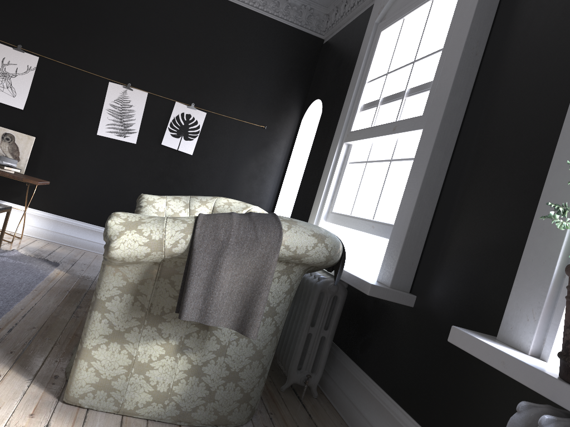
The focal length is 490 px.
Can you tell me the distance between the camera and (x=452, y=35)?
299cm

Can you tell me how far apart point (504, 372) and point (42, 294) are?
11.2ft

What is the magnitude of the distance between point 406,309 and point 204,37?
4.70 meters

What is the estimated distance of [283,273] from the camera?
2.51m

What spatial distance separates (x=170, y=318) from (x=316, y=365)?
4.67ft

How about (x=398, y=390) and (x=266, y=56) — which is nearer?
(x=398, y=390)

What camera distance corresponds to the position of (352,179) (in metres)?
4.16

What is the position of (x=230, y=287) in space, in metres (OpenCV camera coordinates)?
(-0.24, 0.28, 2.20)

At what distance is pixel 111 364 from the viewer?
230cm

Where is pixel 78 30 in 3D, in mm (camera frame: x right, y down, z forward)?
(-2452, -2292, 5852)

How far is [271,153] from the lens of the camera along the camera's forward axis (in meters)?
6.57

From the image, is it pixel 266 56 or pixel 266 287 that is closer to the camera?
pixel 266 287

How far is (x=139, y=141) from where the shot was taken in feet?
20.1

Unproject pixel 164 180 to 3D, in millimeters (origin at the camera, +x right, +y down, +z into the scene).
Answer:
(-1528, -538, 6259)

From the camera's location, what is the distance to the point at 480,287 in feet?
7.66

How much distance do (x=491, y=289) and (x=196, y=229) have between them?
1.36 metres

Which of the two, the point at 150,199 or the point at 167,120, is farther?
the point at 167,120

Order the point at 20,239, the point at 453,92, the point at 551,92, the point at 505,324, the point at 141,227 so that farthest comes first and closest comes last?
the point at 20,239 > the point at 453,92 > the point at 551,92 > the point at 141,227 > the point at 505,324

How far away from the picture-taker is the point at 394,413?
8.74 feet

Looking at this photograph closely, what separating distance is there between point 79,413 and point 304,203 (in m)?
3.49

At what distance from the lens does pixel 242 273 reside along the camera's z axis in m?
2.21

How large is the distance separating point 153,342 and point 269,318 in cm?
59

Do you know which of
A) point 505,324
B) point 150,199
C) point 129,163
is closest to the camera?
point 505,324
